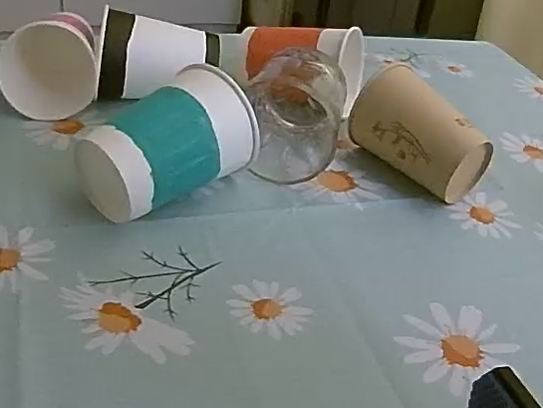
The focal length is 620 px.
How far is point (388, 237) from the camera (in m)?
0.37
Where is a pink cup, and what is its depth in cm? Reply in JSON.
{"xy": [44, 65], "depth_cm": 43.1}
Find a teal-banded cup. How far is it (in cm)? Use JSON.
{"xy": [167, 154], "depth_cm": 33.6}
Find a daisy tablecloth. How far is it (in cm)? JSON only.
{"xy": [222, 365], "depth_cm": 27.8}
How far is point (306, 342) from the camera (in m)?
0.29
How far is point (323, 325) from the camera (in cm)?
30.4
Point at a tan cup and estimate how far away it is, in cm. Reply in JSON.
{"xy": [418, 133], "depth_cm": 38.7}
